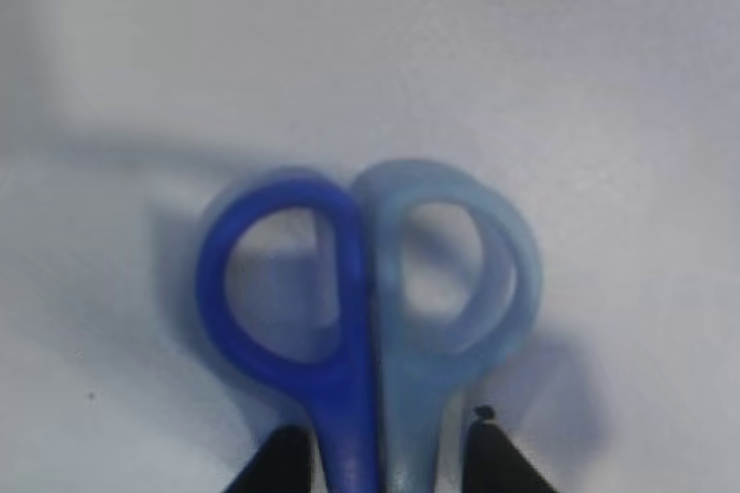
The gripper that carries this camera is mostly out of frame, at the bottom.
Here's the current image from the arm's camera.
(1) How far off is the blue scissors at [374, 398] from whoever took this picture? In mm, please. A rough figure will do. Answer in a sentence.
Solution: The camera is 112 millimetres from the blue scissors at [374, 398].
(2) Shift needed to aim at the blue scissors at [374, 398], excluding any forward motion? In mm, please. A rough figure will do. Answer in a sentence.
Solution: Shift 2 millimetres to the left and 16 millimetres up.
